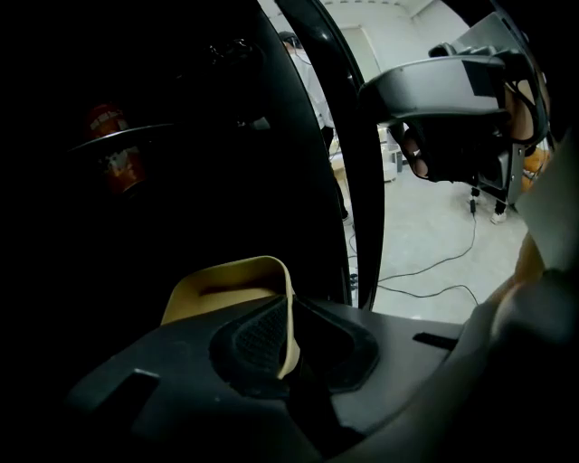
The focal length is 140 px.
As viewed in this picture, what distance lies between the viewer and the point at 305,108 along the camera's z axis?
4.93 inches

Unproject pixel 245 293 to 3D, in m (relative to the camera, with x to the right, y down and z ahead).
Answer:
(-0.048, 0.073, 0.140)

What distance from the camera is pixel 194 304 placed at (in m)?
0.14

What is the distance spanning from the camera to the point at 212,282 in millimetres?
144

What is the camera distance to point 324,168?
0.502 ft

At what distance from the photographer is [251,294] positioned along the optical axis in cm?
13.9

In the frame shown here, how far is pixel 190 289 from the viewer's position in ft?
0.46

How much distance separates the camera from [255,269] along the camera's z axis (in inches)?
5.53

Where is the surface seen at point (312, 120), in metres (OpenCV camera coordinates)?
(0.027, -0.123, 0.131)

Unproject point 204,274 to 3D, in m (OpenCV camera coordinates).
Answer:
(-0.100, 0.056, 0.143)

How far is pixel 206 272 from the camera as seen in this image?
143 mm

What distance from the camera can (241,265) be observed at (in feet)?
0.46
